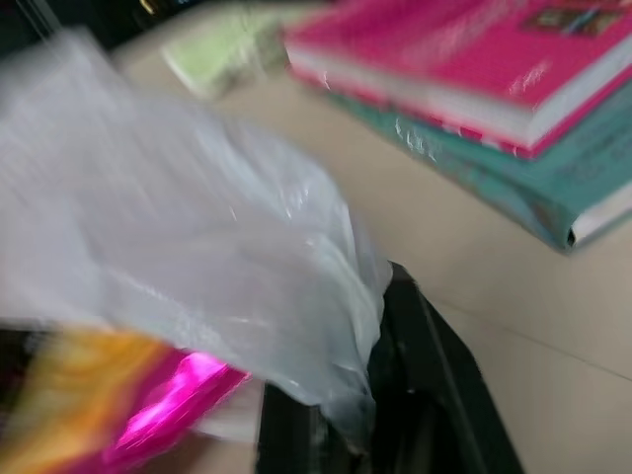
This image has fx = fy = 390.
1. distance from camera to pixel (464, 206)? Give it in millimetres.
About 201 mm from the camera.
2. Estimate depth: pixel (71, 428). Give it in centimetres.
Pixel (71, 428) sits about 11.8 cm away.
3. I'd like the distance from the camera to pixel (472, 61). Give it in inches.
Roughly 7.7 in.
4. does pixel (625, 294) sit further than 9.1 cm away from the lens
Yes
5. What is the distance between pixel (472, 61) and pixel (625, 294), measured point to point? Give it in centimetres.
Approximately 12.6 cm.
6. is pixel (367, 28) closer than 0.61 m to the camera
Yes
